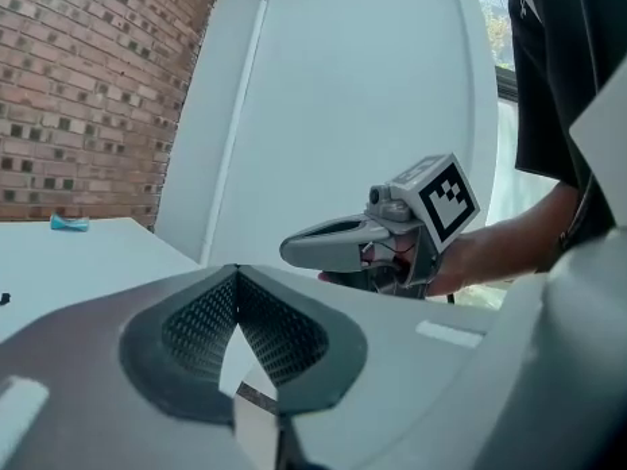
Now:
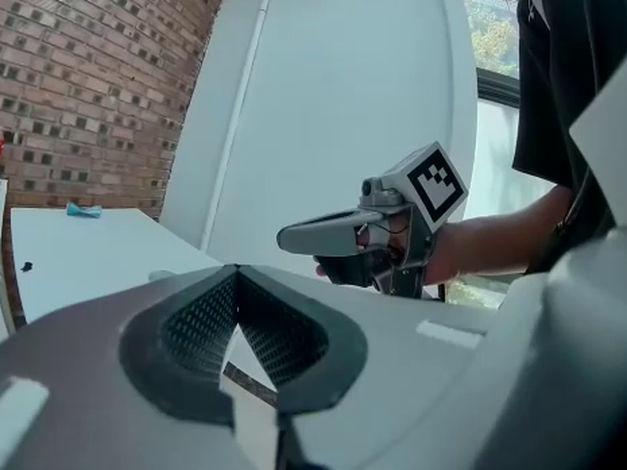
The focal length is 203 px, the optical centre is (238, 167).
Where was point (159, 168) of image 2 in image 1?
[153, 171]
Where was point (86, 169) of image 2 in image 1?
[72, 175]
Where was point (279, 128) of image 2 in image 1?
[286, 128]
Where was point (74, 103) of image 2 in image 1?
[57, 102]
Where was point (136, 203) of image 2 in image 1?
[129, 211]
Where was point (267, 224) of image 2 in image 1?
[274, 234]
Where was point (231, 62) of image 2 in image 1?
[230, 56]
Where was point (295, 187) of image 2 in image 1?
[306, 192]
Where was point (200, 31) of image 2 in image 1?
[195, 23]
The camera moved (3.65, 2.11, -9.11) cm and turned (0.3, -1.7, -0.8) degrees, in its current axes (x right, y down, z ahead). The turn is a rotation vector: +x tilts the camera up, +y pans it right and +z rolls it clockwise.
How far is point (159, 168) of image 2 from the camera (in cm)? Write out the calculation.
In image 1: (153, 171)
Lens distortion: small
Without the rotation = (153, 171) rotated by (-0.3, 1.7, 0.8) degrees = (160, 171)
Shift in y = 171 − 168 = 3 px, too small to triangulate
Depth ≈ 117.2 cm
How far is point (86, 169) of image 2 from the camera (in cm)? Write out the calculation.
In image 1: (72, 175)
Lens distortion: too large to triangulate
Depth ≈ 83.0 cm
